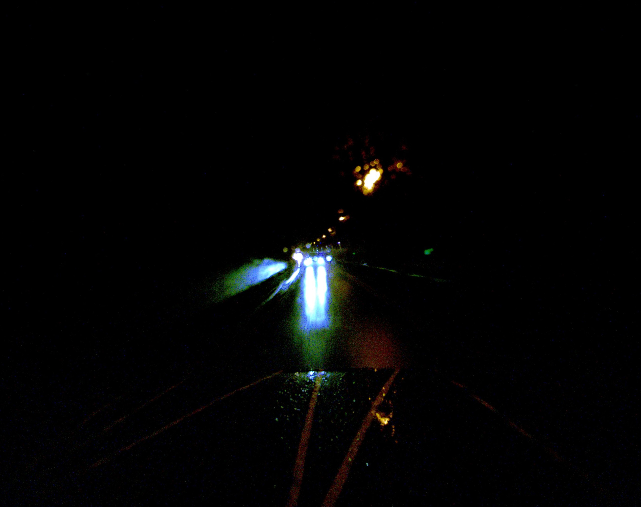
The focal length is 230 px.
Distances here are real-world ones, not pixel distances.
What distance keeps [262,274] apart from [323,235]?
30923 millimetres

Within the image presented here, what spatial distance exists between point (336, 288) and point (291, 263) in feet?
60.1

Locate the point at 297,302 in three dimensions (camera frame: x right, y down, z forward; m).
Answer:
(-0.84, 1.62, 7.91)

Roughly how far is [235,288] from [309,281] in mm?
5862

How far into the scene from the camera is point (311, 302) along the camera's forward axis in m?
7.80

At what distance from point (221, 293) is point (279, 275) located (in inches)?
376

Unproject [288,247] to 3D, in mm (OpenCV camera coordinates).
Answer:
(-3986, -1044, 27404)

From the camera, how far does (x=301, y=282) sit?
1313 centimetres

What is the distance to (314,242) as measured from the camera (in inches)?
2755

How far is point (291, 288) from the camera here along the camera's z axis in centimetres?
1136

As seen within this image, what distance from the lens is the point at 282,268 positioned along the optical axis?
761 inches

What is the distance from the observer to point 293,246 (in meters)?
36.1

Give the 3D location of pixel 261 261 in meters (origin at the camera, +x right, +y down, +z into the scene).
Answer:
(-3.34, 0.29, 12.45)

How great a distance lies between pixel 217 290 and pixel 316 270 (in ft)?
72.2

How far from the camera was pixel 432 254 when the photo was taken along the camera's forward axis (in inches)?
568

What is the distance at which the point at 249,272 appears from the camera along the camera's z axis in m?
10.1

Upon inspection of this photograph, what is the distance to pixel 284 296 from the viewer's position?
9.01 meters
